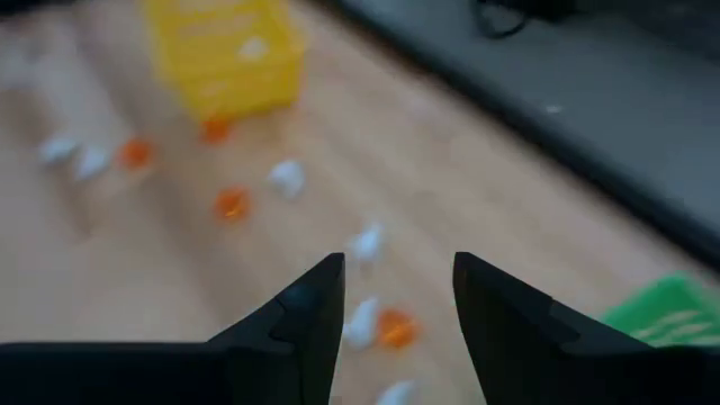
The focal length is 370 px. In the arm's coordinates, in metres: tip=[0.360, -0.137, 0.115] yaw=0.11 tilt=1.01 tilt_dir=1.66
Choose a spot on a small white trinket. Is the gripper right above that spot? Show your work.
Small white trinket: pixel (358, 330)
Spot straight below the gripper: (375, 369)
Error right in the image ≈ -0.011 m
Error up in the image ≈ 0.021 m
Image right, in the arm's axes = (cos(yaw), sin(yaw)) = (cos(0.11), sin(0.11)) = (0.994, 0.110)
Image up, in the arm's axes = (-sin(yaw), cos(yaw)) = (-0.110, 0.994)
Move = error right × image right + error up × image up = -0.011 × (0.994, 0.110) + 0.021 × (-0.110, 0.994) = (-0.013, 0.020) m
Goal = tip + move = (0.360, -0.137) + (-0.013, 0.020) = (0.347, -0.117) m
Length of the move = √((-0.013)² + 0.020²) = 0.024 m
Lined up (within 0.02 m)? 0.024 ≥ 0.02, so no
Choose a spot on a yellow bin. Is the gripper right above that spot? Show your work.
Yellow bin: pixel (228, 50)
Spot straight below the gripper: (375, 369)
Error right in the image ≈ -0.146 m
Error up in the image ≈ 0.296 m
Image right, in the arm's axes = (cos(yaw), sin(yaw)) = (cos(0.11), sin(0.11)) = (0.994, 0.110)
Image up, in the arm's axes = (-sin(yaw), cos(yaw)) = (-0.110, 0.994)
Move = error right × image right + error up × image up = -0.146 × (0.994, 0.110) + 0.296 × (-0.110, 0.994) = (-0.178, 0.278) m
Goal = tip + move = (0.360, -0.137) + (-0.178, 0.278) = (0.182, 0.141) m
Length of the move = √((-0.178)² + 0.278²) = 0.330 m
Lined up (within 0.02 m)? 0.330 ≥ 0.02, so no
